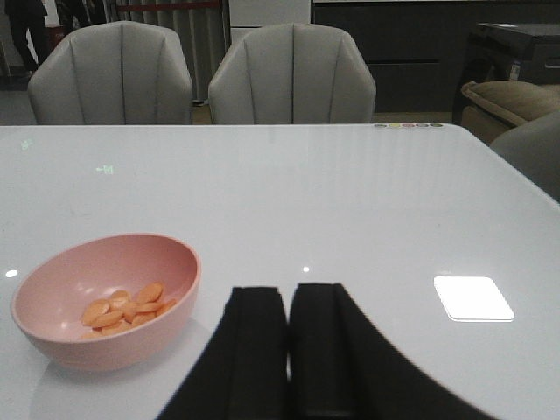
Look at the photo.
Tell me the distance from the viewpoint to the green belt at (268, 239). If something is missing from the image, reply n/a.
n/a
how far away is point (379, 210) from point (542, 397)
~279 millimetres
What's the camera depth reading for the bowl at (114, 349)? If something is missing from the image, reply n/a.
~268 millimetres
